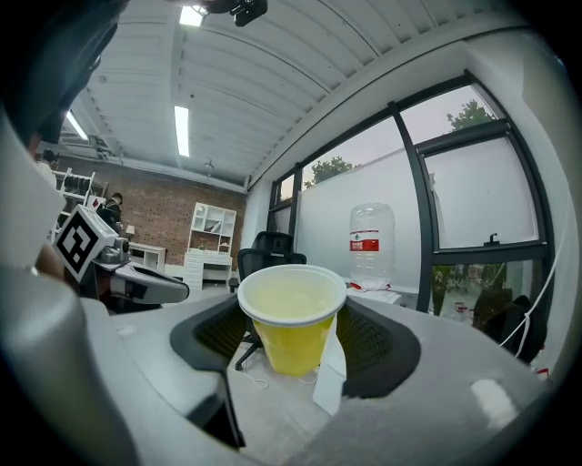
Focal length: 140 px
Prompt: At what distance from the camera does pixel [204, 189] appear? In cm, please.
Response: 298.6 cm

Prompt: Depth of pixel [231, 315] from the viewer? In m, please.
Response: 0.068 m

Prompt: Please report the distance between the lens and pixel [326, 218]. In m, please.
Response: 1.625 m

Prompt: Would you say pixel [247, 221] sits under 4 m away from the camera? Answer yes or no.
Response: yes

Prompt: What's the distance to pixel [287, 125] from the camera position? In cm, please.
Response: 172.2 cm

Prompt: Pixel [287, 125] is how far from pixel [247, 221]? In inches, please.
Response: 85.9 in

